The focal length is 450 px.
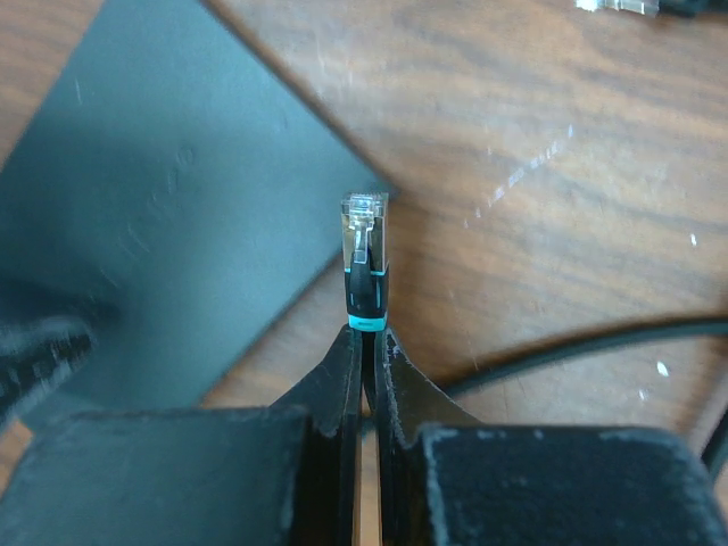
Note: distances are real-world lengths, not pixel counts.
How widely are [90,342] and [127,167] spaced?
5.5 cm

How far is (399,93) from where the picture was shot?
14.4cm

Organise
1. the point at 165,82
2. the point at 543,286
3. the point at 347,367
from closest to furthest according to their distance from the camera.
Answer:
the point at 347,367 → the point at 165,82 → the point at 543,286

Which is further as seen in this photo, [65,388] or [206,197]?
[65,388]

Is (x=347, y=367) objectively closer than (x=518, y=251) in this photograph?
Yes

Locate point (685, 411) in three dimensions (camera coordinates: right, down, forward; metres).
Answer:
(0.108, 0.045, 0.153)

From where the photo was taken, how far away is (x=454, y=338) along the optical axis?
16.0 centimetres

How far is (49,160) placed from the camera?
0.467ft

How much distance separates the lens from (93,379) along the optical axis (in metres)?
0.161

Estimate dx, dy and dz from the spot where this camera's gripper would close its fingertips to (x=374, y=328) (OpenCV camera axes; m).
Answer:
(0.002, -0.004, -0.015)

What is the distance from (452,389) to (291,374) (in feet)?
0.201

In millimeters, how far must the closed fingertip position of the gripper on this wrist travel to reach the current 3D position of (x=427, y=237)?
38

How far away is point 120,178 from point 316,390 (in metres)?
0.099

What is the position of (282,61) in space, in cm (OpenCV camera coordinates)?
(-3.0, -7.3, 14.8)

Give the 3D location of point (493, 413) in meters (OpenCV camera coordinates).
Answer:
(0.044, 0.049, 0.164)

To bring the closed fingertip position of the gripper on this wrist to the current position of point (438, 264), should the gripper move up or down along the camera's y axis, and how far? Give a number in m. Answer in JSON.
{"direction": "up", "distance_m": 0.023}

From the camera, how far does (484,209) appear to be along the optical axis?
148 millimetres

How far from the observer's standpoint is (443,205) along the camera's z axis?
0.493ft

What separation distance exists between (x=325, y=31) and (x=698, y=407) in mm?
178

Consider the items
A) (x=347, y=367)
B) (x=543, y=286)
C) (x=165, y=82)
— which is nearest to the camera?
(x=347, y=367)

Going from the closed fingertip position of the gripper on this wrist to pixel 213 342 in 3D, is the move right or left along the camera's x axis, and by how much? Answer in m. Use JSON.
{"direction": "left", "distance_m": 0.051}

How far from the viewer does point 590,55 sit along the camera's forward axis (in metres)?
0.134

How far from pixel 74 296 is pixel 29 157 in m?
0.047

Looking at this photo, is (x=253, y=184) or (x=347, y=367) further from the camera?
(x=253, y=184)

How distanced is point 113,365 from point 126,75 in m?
0.097

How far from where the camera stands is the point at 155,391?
0.518ft

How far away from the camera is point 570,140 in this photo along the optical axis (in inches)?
5.50
